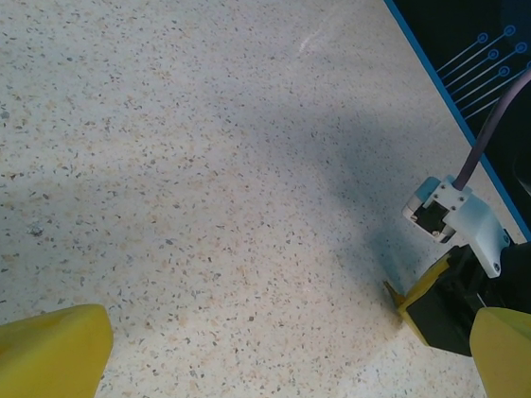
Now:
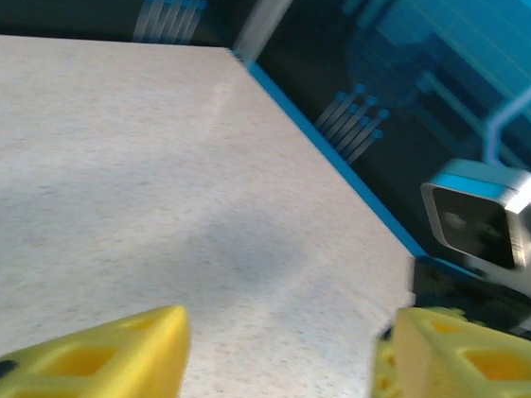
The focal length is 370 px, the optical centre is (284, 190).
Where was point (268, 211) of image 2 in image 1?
[389, 133]
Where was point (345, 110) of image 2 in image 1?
[479, 53]
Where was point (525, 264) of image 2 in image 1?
out of view
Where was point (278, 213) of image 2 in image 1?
[399, 140]
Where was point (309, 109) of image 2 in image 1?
[435, 48]
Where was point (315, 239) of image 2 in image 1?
hidden
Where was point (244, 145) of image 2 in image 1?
[370, 59]
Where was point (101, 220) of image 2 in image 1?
[226, 77]
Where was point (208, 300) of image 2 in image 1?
[326, 201]
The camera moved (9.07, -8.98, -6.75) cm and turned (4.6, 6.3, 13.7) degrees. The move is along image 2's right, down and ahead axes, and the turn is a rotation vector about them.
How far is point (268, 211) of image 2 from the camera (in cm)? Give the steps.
Match in image 1: (389, 133)
Lens distortion: small
Without the rotation = (389, 133) rotated by (-4.6, -6.3, -13.7) degrees = (333, 146)
Disparity in x = 333 - 268 = 65 px
Pixels from centre = 333 - 284 = 49 px
Depth = (focal length * move right - pixels from centre * move ahead) / disparity = (370 * 9.07 - 49 * (-6.75)) / 65 = (3355.9 - (-330.75)) / 65 = 3686.65 / 65 = 56.7 cm
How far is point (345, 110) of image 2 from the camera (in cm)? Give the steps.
Match in image 1: (479, 53)
Lens distortion: small
Without the rotation = (479, 53) rotated by (-4.6, -6.3, -13.7) degrees = (394, 57)
Disparity in y = 57 - 110 = -53 px
Pixels from centre = 57 - 190 = -133 px
Depth = (focal length * move down - pixels from centre * move ahead) / disparity = (370 * (-8.98) - (-133) * (-6.75)) / (-53) = (-3322.6 - 897.75) / (-53) = -4220.35 / (-53) = 79.6 cm
